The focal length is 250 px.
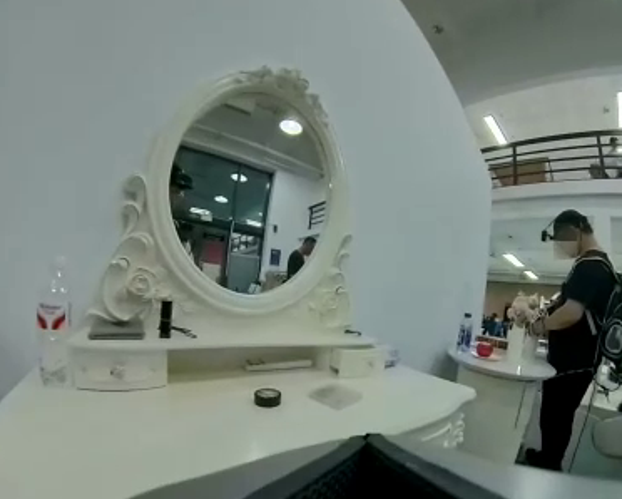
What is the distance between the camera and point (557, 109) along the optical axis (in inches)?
92.53

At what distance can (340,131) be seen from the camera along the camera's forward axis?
0.830 m

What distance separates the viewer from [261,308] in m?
0.651

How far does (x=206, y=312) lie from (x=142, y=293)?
14.7 cm

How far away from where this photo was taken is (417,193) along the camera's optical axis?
1036 mm

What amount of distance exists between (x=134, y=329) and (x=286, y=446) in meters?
0.388

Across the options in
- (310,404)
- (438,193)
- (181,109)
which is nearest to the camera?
(310,404)

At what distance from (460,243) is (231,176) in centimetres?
115.7

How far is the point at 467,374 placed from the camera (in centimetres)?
92.2

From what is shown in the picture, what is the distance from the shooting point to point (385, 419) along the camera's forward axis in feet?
1.193

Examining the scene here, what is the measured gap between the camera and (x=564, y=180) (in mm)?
2222

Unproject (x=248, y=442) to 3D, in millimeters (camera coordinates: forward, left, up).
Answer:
(278, 96, -251)

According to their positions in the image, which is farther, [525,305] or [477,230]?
[477,230]

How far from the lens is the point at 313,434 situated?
31.1cm

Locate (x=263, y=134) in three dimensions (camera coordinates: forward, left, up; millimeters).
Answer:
(748, 142, 334)

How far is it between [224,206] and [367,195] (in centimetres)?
46.5

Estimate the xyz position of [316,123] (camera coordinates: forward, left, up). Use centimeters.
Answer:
(78.8, -0.9, 39.3)

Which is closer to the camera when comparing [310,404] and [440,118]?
[310,404]

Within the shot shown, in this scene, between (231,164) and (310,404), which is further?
(231,164)

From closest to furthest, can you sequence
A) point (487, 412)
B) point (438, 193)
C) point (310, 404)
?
1. point (310, 404)
2. point (487, 412)
3. point (438, 193)

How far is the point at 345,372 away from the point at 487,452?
932mm

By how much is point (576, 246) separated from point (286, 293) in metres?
1.424

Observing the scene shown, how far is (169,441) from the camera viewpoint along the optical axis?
0.257 meters
